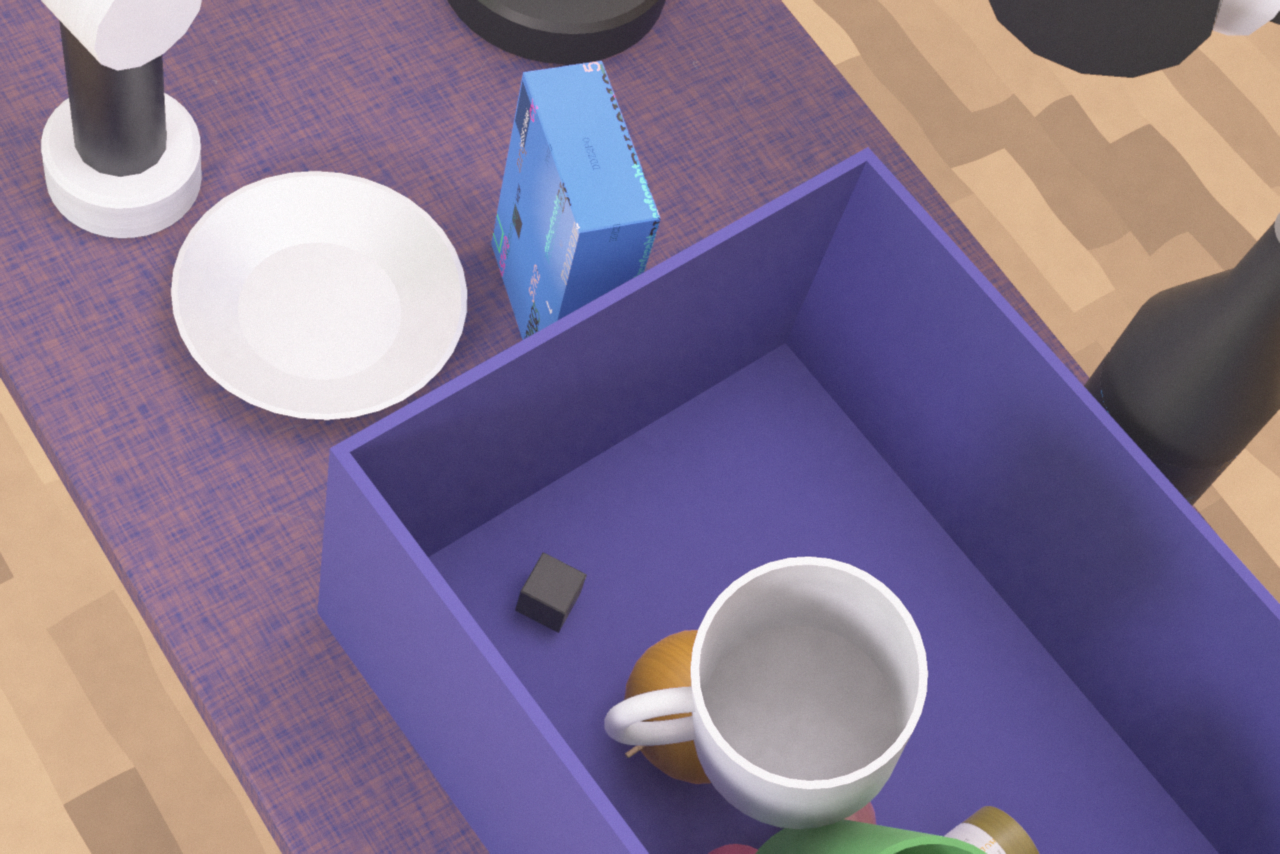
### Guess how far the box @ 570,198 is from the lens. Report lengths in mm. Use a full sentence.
The box @ 570,198 appears at a camera distance of 937 mm.

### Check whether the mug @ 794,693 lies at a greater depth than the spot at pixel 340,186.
no

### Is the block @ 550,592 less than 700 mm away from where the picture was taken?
no

